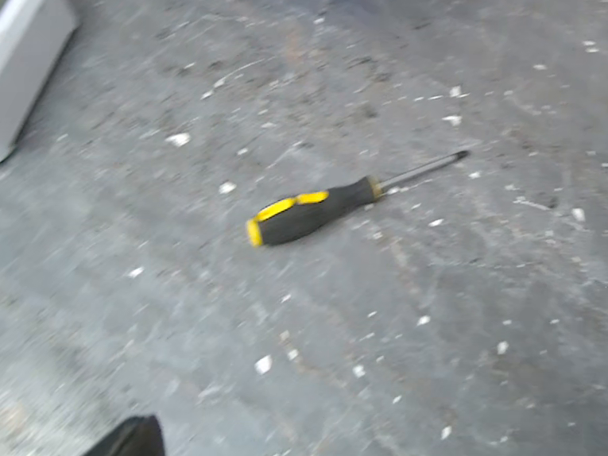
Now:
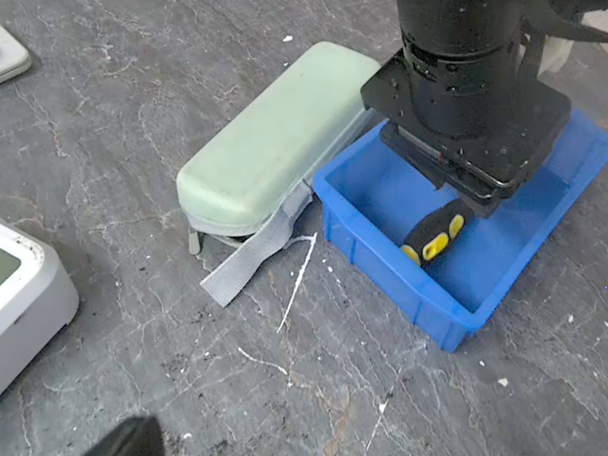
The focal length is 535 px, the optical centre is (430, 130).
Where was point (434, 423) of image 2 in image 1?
[357, 18]
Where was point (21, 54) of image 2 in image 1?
out of view
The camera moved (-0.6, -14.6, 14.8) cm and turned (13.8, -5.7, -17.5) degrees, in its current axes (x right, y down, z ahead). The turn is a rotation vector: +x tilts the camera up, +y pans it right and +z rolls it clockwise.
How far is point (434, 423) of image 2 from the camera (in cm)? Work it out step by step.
Match in image 1: (357, 18)
Lens distortion: small, but non-square pixels can throw off triangulation
Depth by eye ≈ 31.1 cm
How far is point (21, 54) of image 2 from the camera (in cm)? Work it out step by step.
Match in image 1: out of view, so can't triangulate
Depth by eye ≈ 41.3 cm
